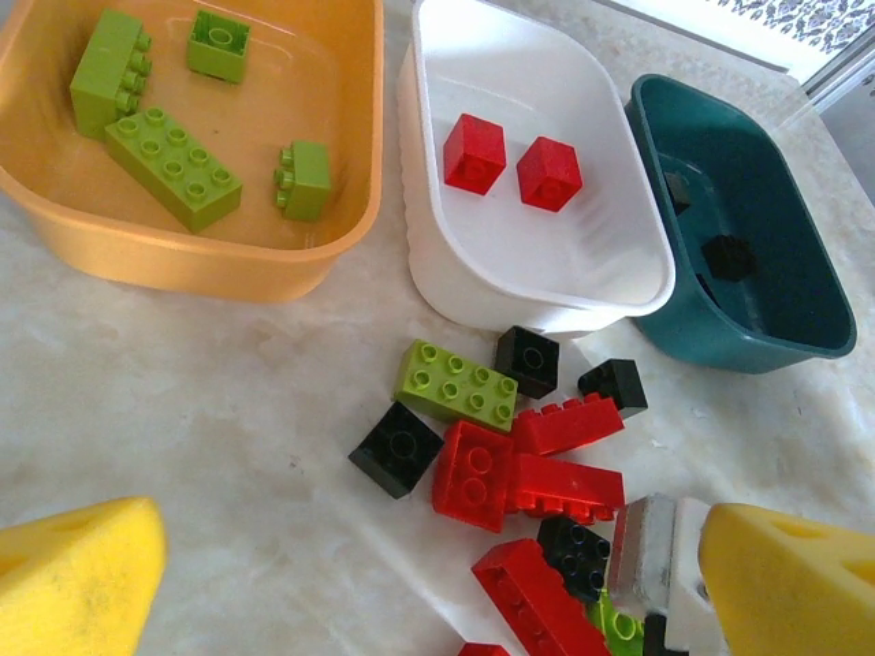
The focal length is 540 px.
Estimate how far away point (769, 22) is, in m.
0.69
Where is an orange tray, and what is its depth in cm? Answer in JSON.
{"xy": [311, 88], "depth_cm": 35.8}
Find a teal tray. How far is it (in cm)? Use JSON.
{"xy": [773, 320], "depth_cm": 43.4}
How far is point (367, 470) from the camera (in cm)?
25.7
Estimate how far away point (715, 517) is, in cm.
9.1
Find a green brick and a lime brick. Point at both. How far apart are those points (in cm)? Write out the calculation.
Green brick: at (151, 144), depth ≈ 26.8 cm
Lime brick: at (107, 85), depth ≈ 26.3 cm
Gap in the image plane ≈ 3.3 cm
Depth gap = 26.8 - 26.3 = 0.5 cm
Straight-line distance = √(gap in the image plane² + depth gap²) = √(3.3² + 0.5²) = 3.3 cm
